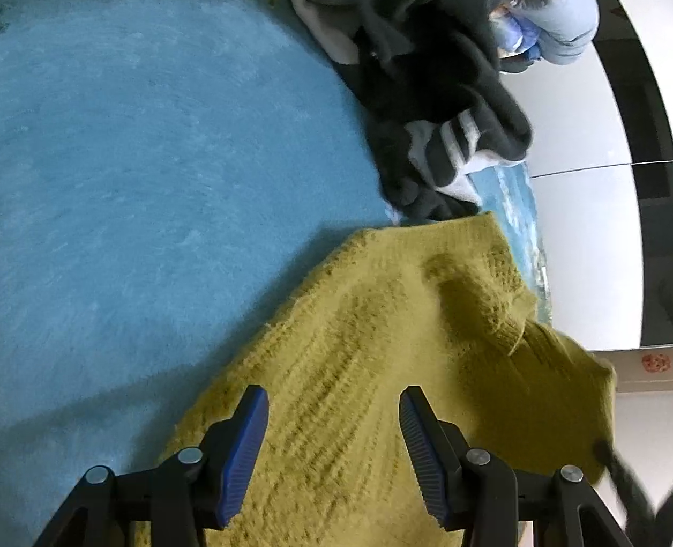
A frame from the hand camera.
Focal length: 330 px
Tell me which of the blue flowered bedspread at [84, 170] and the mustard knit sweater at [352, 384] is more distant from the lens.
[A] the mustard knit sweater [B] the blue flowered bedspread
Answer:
[A]
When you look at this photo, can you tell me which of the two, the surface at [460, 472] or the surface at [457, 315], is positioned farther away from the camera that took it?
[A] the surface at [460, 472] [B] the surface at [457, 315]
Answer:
[B]
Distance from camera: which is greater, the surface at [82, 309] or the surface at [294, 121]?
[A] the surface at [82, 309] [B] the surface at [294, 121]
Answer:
[B]
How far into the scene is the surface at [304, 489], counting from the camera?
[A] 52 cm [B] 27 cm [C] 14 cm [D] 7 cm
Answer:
[C]
